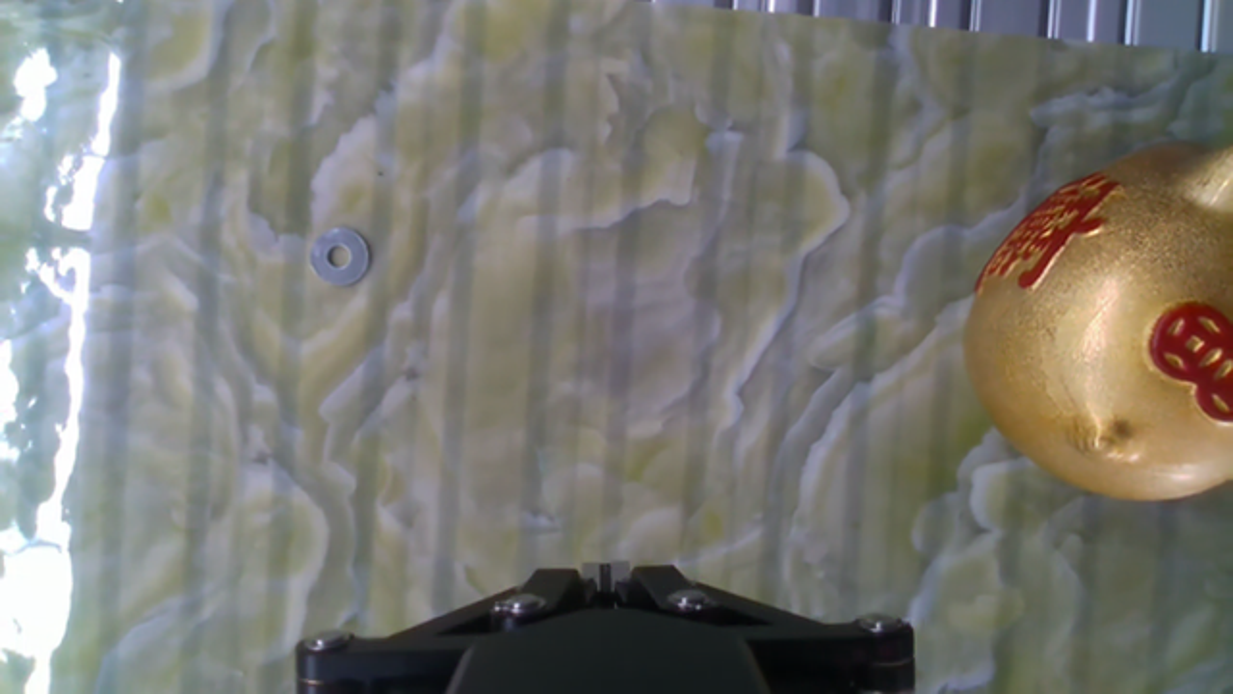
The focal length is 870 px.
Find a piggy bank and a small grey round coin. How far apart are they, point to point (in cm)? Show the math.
Piggy bank: pixel (1099, 338), depth ≈ 32.3 cm
Small grey round coin: pixel (340, 249), depth ≈ 41.9 cm
Offset in the image plane ≈ 31.4 cm
Depth offset = 41.9 − 32.3 = 9.6 cm
Total distance = √(offset in the image plane² + depth offset²) = √(31.4² + 9.6²) = 32.8 cm
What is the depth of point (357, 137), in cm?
41.7
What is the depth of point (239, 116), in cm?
41.5
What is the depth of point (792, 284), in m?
0.426
